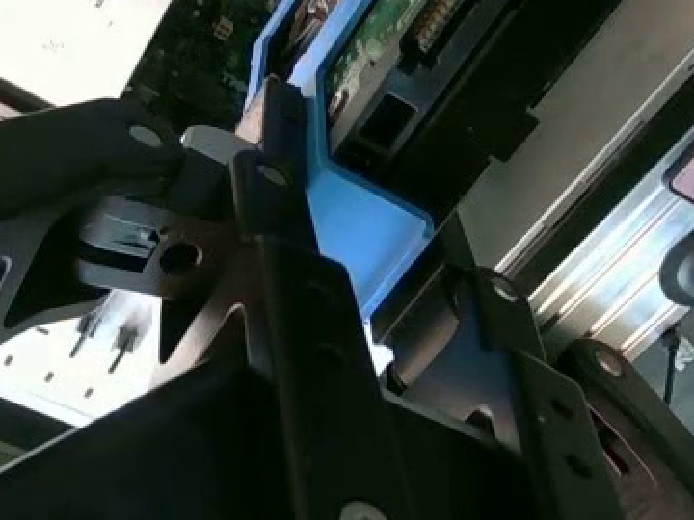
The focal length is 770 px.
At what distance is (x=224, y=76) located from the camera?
1.714 ft

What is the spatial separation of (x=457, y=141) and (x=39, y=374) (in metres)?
0.659

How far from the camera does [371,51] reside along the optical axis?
0.136m

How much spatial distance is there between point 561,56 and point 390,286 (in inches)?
1.91

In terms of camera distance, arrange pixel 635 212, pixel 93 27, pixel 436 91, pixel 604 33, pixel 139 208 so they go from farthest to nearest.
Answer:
1. pixel 635 212
2. pixel 604 33
3. pixel 93 27
4. pixel 436 91
5. pixel 139 208

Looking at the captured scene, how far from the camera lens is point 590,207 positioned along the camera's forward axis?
16.66 inches

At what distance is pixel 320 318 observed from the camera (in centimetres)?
8.7

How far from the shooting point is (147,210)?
0.329ft

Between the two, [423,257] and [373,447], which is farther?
[423,257]

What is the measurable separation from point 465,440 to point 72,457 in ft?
0.154

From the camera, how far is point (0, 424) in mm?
1342

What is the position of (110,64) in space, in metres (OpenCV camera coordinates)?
(-0.119, -0.098, 0.372)

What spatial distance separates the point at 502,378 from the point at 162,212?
0.165 ft

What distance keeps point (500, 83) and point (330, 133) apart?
3.2 cm

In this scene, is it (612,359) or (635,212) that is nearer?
(612,359)

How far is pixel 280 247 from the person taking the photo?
0.095 meters

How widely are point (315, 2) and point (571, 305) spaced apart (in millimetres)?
539

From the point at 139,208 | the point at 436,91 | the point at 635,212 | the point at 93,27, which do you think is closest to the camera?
the point at 139,208

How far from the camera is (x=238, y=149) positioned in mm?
123

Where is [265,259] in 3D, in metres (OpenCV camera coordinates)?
(-0.010, 0.000, 0.091)

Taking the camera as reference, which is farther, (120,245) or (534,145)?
(534,145)

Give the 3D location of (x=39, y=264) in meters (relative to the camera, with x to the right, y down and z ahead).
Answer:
(-0.040, 0.001, 0.098)

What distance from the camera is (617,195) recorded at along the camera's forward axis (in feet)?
1.378
